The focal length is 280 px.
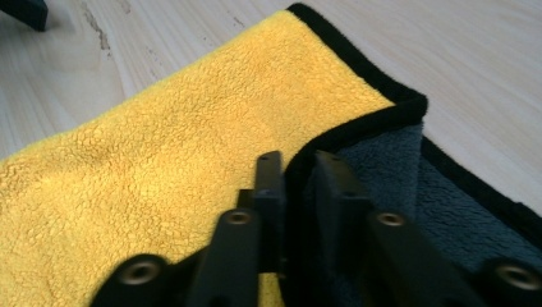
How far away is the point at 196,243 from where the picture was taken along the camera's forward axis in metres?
0.10

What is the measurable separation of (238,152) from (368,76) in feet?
0.25

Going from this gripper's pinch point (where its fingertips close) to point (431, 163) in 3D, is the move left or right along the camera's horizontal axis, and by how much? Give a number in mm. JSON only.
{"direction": "right", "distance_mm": 64}

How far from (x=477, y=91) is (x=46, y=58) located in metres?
0.25

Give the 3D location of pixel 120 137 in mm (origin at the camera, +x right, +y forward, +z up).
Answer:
(-66, 122, 7)

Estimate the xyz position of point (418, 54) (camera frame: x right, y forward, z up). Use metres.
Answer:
(0.088, 0.163, 0.059)

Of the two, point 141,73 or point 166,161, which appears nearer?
point 166,161

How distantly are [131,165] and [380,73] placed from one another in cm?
12.5

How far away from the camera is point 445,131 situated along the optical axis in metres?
0.14

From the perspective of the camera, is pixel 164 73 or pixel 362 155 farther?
pixel 164 73

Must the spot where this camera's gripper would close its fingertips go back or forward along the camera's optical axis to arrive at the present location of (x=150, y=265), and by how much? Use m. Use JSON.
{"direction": "back", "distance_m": 0.054}

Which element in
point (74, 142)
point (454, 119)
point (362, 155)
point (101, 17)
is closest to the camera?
point (362, 155)

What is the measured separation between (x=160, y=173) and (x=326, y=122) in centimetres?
7.9

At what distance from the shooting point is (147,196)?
11.5cm

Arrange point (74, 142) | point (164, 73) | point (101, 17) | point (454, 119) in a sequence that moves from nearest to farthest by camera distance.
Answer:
point (74, 142), point (454, 119), point (164, 73), point (101, 17)

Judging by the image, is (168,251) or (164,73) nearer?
(168,251)

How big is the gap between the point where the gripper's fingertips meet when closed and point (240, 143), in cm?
3.0

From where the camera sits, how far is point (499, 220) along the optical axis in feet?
0.36

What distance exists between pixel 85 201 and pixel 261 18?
0.15 m

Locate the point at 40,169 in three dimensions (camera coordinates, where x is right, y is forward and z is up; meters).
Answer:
(-0.099, 0.119, -0.007)

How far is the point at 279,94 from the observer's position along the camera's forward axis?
13.9cm

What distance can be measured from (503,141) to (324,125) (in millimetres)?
87

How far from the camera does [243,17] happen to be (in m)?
0.18

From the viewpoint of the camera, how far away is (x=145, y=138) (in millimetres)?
123

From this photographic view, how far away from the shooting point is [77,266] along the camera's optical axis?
10.2 centimetres

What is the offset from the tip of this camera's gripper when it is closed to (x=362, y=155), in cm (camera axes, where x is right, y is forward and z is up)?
(2.3, -1.7, 0.8)

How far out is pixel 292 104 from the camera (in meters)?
0.14
